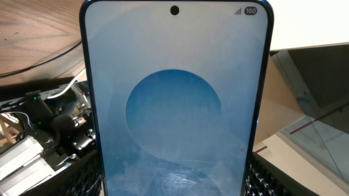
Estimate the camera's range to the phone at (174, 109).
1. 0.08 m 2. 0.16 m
1
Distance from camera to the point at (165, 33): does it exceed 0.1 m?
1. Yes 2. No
2
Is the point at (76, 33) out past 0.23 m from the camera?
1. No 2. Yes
2
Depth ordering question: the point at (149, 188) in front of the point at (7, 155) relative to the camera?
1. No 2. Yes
2
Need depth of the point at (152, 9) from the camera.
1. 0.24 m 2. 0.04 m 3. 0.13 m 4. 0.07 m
4
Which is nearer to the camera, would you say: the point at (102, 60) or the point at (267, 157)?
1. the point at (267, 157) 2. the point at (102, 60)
2
